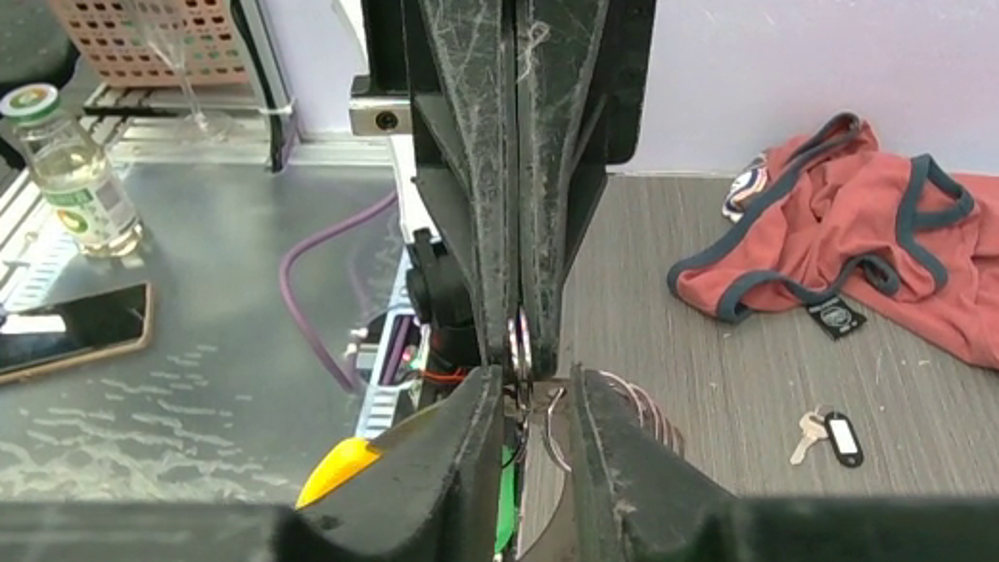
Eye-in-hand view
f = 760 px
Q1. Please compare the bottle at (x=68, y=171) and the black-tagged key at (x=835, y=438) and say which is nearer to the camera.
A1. It looks like the black-tagged key is nearer.

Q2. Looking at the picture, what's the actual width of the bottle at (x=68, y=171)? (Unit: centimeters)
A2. I'd put it at 6.5 cm.

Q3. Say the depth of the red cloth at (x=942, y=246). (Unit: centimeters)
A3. Estimated at 69.6 cm.

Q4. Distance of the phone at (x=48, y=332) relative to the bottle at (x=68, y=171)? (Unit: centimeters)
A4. They're about 14.7 cm apart.

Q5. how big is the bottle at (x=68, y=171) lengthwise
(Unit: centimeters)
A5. Looks like 17.3 cm.

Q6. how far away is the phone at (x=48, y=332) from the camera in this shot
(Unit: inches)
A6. Looks like 26.4 in.

